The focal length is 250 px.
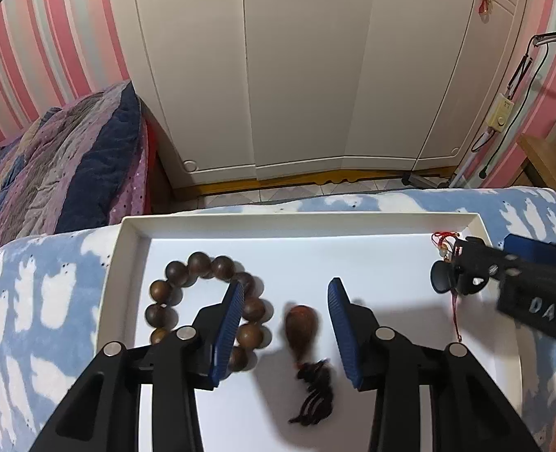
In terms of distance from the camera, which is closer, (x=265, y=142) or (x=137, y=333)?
(x=137, y=333)

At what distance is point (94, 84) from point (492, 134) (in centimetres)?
211.8

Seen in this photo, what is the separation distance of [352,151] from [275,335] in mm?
1065

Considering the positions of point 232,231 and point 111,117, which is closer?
point 232,231

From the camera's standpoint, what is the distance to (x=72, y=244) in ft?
0.670

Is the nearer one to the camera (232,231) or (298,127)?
(232,231)

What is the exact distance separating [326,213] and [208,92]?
0.780m

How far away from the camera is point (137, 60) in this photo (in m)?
0.598

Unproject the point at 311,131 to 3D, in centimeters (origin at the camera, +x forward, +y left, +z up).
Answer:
(97.1, -13.3, 38.3)

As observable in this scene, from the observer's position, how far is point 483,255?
0.147 metres

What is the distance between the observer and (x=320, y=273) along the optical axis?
0.199 metres

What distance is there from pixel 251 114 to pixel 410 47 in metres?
0.651

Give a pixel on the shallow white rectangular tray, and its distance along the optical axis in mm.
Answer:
(296, 219), 195 mm

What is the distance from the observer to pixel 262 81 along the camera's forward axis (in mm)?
760

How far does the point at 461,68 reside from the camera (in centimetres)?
68.0

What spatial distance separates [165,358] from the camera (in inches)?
2.50

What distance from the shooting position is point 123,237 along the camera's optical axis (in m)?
0.181

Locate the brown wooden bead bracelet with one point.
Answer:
[253, 309]

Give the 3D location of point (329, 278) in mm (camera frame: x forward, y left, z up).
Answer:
(197, -41, -42)
